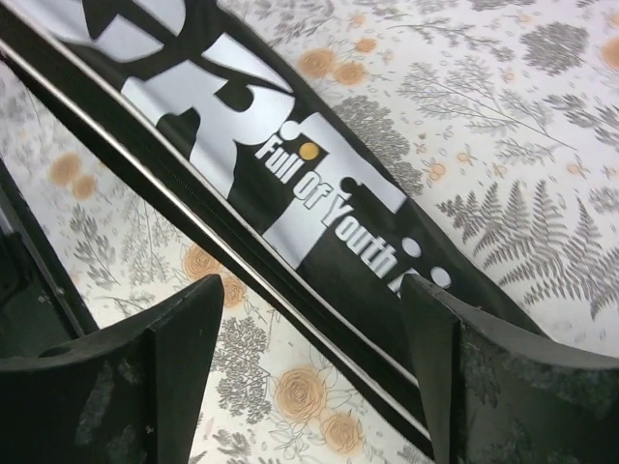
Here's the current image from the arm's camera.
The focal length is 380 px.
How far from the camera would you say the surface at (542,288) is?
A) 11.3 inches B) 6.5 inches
A
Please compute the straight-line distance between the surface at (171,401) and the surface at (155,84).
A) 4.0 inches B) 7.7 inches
B
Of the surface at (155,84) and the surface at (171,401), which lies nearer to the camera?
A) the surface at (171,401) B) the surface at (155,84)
A
